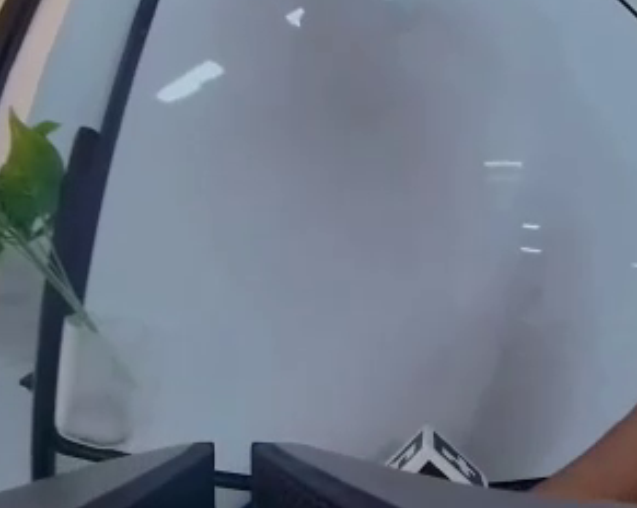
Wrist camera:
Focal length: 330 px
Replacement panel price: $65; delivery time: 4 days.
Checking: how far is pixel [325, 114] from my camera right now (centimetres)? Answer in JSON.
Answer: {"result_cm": 32.3}
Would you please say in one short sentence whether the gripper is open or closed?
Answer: The gripper is slightly open, with a narrow gap between its jaws.
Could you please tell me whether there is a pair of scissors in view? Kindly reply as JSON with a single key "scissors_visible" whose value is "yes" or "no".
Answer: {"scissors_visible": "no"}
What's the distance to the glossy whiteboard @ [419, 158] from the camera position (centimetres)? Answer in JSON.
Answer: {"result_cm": 34.7}
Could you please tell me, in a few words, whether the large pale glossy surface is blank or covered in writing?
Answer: Blank, with only reflections
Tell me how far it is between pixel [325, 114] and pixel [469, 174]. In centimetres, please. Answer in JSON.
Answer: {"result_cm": 17.1}
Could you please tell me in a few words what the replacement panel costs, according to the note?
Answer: It costs $65
